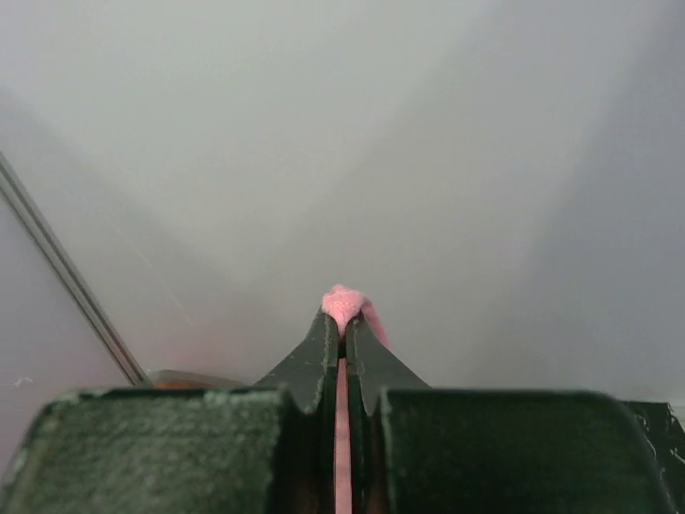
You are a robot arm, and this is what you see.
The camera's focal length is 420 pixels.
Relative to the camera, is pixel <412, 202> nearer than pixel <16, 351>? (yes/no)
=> Yes.
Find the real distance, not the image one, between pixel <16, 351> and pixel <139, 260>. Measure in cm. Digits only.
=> 28.1
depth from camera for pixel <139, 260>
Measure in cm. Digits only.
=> 83.4
